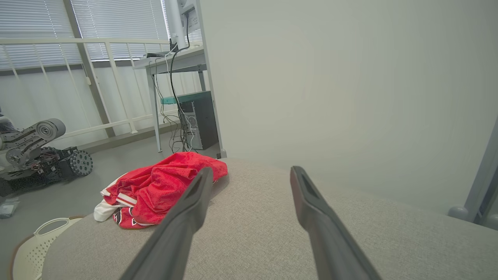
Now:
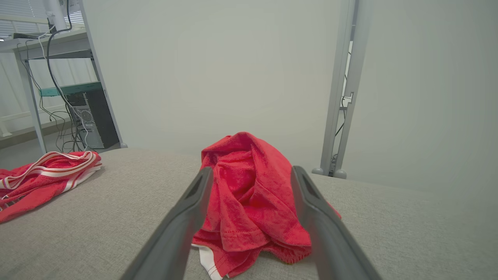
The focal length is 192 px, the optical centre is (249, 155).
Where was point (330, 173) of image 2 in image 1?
[476, 217]
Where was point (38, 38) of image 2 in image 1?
[164, 56]
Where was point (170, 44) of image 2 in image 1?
[281, 55]
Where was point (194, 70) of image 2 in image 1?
[303, 81]
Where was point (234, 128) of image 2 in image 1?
[343, 145]
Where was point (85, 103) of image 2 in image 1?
[192, 110]
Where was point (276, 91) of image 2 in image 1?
[411, 104]
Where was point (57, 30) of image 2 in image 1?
[179, 49]
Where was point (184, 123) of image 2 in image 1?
[284, 135]
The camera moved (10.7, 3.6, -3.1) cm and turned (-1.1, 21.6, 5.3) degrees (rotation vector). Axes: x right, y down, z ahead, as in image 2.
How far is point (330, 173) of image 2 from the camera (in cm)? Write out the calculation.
In image 1: (476, 217)
Lens distortion: too large to triangulate
Depth: about 68.3 cm
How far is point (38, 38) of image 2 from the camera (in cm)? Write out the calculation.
In image 1: (164, 56)
Lens distortion: too large to triangulate
Depth: about 88.4 cm
